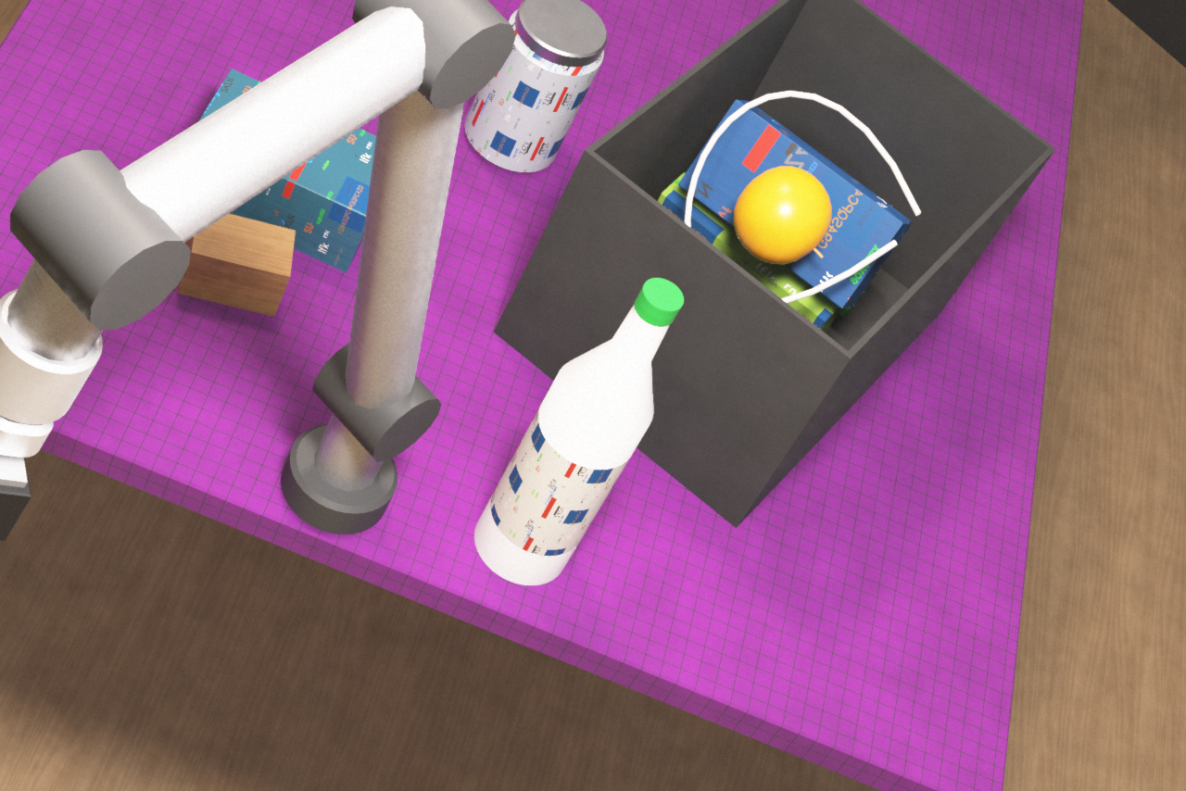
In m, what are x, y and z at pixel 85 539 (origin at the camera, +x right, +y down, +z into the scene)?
(-0.584, 0.166, 2.760)

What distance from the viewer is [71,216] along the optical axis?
4.001 ft

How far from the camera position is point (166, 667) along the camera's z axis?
2.690 m

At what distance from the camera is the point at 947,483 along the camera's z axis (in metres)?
2.076

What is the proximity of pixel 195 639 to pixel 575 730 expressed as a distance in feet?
1.510

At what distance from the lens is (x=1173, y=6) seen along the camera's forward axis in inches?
164.19

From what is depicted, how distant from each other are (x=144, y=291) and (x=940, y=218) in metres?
1.066

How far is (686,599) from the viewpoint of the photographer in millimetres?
1887

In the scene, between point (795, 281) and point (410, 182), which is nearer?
point (410, 182)

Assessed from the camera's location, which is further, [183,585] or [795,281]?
[183,585]

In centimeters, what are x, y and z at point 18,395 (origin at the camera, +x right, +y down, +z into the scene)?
(-30.7, 0.0, 128.4)

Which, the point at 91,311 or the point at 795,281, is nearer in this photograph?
the point at 91,311

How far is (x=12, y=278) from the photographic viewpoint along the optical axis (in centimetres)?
185.0

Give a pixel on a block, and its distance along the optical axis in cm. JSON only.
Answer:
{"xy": [240, 264], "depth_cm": 187.6}

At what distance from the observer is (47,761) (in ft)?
8.410

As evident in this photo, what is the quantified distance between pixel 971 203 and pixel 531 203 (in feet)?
1.282

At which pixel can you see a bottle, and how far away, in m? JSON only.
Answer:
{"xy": [576, 446], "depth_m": 1.718}

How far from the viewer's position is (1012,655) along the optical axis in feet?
6.476

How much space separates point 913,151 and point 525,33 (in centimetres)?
36.9
